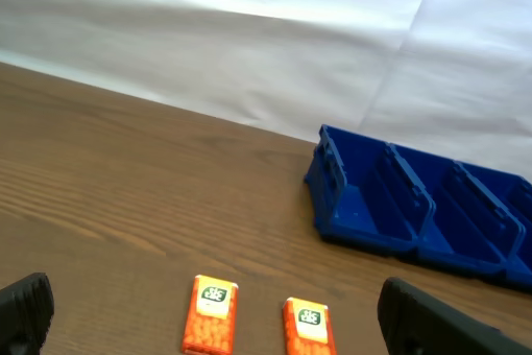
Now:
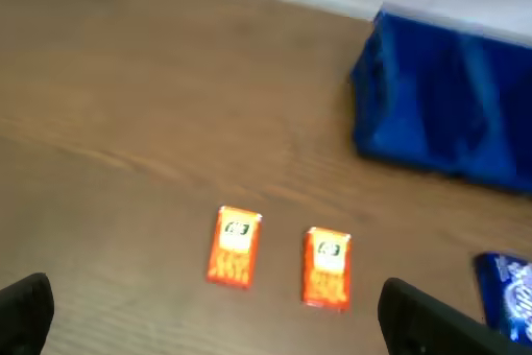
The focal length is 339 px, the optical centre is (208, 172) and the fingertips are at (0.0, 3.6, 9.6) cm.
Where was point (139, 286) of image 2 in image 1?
out of view
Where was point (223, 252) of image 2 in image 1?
[200, 319]
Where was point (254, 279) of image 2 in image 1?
[234, 349]
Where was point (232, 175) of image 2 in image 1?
[205, 250]
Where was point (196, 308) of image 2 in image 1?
out of view
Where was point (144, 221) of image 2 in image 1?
[115, 289]
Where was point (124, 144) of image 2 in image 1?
[98, 218]
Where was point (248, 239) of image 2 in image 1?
[226, 306]
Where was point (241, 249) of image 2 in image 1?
[219, 315]
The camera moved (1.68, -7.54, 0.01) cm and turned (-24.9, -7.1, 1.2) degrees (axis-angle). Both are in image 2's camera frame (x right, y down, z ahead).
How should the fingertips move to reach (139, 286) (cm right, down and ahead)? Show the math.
Match in image 1: out of view, so can't triangulate
Depth by eye ≈ 27.3 cm
Right of the camera = (x − centre x) × depth ÷ focal length = (139 − 208) × 27.3 ÷ 339 = -5.6 cm
Down from the camera = (y − centre y) × depth ÷ focal length = (286 − 172) × 27.3 ÷ 339 = 9.2 cm
From the fingertips = (right, down, depth) − fingertips = (-5.6, 9.2, 27.3) − (0.0, 3.6, 9.6) = (-5.6, 5.6, 17.7) cm
Would closing now pinch that exact spot? no
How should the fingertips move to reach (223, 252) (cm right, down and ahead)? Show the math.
Match in image 1: (200, 319)
Lens distortion: small
Without the rotation = (200, 319) rotated by (24.9, 7.1, -1.2) degrees = (243, 163)
Parallax in y = 163 − 252 = -89 px
Pixels from centre = 163 − 172 = -9 px
Depth = (focal length × move down − pixels from centre × move ahead) ÷ parallax = (339 × (-7.54) − (-9) × 0.01) ÷ (-89) = (-2556.06 − (-0.09)) ÷ (-89) = -2555.97 ÷ (-89) = 28.7 cm
Right of the camera = (x − centre x) × depth ÷ focal length = (223 − 208) × 28.7 ÷ 339 = 1.3 cm
Down from the camera = (y − centre y) × depth ÷ focal length = (252 − 172) × 28.7 ÷ 339 = 6.8 cm
From the fingertips = (right, down, depth) − fingertips = (1.3, 6.8, 28.7) − (0.0, 3.6, 9.6) = (1.3, 3.2, 19.1) cm
Would closing now pinch that exact spot? no
